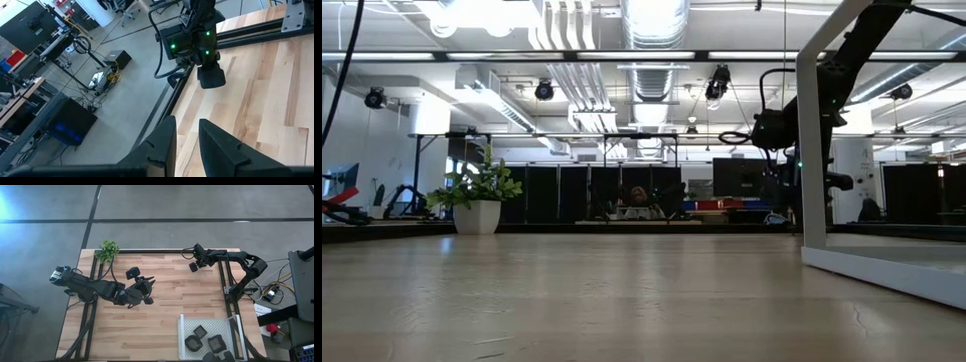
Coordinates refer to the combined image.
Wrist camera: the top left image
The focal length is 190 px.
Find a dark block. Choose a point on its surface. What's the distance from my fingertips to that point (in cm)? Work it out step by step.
Where the fingertips would meet: at (188, 126), depth ≈ 11.0 cm
Dark block: at (211, 78), depth ≈ 47.4 cm
Ahead = object depth − fingertip depth = 47.4 − 11.0 = 36.4 cm
Right of the fingertips ≈ 9.3 cm
Down from the fingertips ≈ -5.5 cm
Distance = √(ahead² + right² + down²) = √(36.4² + 9.3² + (-5.5)²) = 38.0 cm
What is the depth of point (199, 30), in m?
0.423
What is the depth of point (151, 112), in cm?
210.7
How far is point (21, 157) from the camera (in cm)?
261.8
